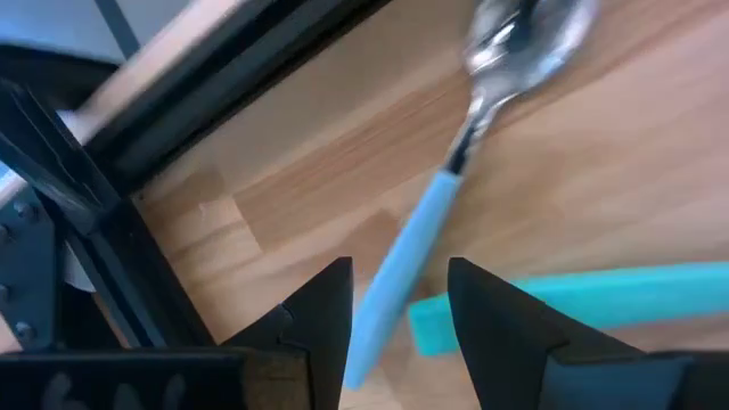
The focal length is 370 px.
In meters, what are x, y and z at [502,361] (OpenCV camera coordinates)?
(0.027, 0.030, 0.072)

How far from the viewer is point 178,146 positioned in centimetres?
14.8

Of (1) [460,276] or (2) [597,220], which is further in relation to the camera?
(2) [597,220]

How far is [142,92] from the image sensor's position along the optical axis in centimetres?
13.9

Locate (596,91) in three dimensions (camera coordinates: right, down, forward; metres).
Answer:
(0.068, -0.035, 0.109)

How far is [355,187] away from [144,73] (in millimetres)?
92

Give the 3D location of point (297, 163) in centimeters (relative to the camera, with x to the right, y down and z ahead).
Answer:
(-2.7, -1.7, 14.1)

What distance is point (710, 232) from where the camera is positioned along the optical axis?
0.108 m

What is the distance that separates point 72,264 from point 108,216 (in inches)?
1.32

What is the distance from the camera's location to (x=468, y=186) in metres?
0.125

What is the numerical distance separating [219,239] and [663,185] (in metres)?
0.161

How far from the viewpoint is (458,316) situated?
0.313ft

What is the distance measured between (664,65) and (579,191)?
41mm

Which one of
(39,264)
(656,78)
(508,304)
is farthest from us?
(39,264)

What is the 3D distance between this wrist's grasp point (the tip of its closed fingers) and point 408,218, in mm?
28

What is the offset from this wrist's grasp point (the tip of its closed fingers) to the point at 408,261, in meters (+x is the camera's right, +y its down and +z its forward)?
(0.004, -0.001, 0.021)

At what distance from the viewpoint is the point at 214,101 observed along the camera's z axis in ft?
0.424

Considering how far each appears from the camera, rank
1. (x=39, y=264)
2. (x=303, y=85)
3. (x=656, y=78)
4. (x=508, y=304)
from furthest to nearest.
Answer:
(x=39, y=264) > (x=303, y=85) > (x=656, y=78) > (x=508, y=304)

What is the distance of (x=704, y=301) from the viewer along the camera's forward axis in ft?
0.351

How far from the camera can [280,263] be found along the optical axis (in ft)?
0.499

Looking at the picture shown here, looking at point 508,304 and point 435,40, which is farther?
point 435,40

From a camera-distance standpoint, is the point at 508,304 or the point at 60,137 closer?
the point at 508,304

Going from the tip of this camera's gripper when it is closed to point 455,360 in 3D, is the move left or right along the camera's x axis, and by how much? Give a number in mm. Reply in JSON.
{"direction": "right", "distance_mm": 23}

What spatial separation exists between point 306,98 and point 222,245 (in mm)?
73

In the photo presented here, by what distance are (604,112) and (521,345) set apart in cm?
8.2

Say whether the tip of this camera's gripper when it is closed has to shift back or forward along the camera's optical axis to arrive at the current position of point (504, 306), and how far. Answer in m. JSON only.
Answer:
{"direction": "back", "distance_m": 0.036}

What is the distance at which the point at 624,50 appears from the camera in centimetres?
10.5
